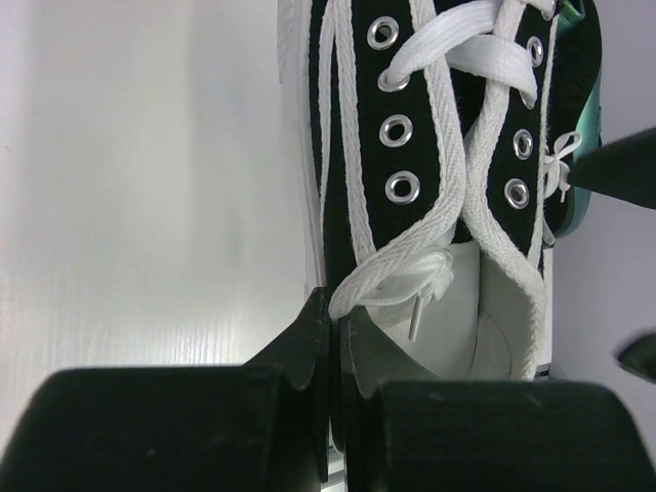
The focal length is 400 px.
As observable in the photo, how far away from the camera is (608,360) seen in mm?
585

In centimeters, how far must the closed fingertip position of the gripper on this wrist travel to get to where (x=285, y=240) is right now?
17.5

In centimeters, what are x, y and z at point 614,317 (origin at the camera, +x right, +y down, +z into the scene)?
(41.3, 10.4, 58.2)

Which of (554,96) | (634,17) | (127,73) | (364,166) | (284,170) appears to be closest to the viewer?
(364,166)

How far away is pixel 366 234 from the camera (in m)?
0.111

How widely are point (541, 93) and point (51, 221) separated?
0.816 feet

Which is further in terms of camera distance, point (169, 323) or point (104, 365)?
point (169, 323)

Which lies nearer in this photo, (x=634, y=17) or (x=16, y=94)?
(x=16, y=94)

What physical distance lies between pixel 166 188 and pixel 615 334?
24.92 inches

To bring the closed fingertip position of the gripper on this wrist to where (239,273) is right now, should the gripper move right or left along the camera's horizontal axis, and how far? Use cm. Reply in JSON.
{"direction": "left", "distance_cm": 7.0}

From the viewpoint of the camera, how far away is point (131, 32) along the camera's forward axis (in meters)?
0.252

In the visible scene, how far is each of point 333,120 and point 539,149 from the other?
2.43 inches

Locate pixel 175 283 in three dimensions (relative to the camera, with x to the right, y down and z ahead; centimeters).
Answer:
(-10.5, 2.4, 26.6)

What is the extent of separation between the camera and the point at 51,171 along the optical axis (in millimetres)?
226

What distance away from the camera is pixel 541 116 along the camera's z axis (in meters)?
0.120

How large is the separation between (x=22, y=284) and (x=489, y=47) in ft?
0.820

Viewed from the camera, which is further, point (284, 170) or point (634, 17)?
point (634, 17)

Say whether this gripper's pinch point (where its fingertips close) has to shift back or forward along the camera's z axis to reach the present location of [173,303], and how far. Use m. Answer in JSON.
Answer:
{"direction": "forward", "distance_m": 0.115}

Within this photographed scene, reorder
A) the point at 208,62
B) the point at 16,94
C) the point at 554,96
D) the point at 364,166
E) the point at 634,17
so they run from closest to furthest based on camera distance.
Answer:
the point at 364,166
the point at 16,94
the point at 208,62
the point at 554,96
the point at 634,17

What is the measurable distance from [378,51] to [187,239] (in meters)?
0.202

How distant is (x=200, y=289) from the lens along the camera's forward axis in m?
0.276

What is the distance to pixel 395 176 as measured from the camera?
107mm

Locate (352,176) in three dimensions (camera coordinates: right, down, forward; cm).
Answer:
(0.5, -2.0, 11.4)

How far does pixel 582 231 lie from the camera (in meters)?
0.622

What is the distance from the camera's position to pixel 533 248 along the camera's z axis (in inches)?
4.53

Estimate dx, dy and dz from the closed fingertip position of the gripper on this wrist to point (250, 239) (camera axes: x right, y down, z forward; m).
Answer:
(-0.063, -0.025, 0.151)
